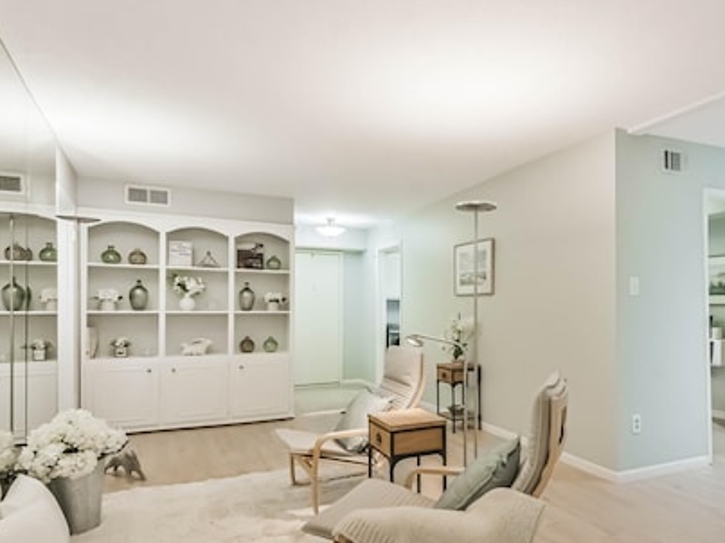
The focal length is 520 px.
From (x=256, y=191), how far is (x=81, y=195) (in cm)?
160

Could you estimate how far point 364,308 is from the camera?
8.37 meters

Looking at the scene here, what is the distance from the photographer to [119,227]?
18.6 ft

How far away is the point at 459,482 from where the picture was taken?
1918mm

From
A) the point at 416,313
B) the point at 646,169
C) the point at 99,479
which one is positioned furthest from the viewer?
the point at 416,313

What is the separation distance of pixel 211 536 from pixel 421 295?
4.13m

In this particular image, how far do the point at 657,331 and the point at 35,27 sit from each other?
13.2ft

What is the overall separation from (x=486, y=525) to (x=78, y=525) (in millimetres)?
2340

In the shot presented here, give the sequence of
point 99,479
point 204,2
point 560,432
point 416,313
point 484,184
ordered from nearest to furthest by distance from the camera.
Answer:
point 560,432 < point 204,2 < point 99,479 < point 484,184 < point 416,313

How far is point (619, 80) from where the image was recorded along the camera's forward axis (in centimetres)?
281

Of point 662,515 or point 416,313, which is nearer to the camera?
point 662,515

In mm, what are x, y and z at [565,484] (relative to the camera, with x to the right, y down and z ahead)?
(1384, 1448, 3287)

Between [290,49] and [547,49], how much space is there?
4.16 feet

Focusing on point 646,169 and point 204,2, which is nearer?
point 204,2

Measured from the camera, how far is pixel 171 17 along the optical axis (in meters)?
2.53

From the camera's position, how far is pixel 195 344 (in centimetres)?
562

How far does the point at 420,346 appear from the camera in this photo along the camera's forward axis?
3.73 m

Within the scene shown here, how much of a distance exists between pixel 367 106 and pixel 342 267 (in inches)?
203

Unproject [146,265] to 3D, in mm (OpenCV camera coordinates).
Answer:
(-2129, -37, 5575)

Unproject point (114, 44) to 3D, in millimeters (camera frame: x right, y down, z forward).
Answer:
(-1176, -1086, 2798)

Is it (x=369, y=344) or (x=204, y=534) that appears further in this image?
(x=369, y=344)

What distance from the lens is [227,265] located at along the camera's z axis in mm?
5951

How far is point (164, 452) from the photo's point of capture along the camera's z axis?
4.48 meters
